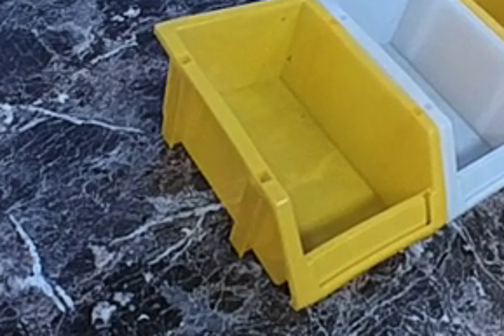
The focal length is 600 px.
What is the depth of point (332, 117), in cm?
41.9
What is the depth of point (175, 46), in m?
0.343
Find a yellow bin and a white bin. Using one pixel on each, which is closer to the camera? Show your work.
Yellow bin: at (314, 150), depth ≈ 41.8 cm
White bin: at (480, 93), depth ≈ 46.1 cm
Compare the depths: 41.8 < 46.1
Closer to the camera: yellow bin
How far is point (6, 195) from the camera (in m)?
0.325
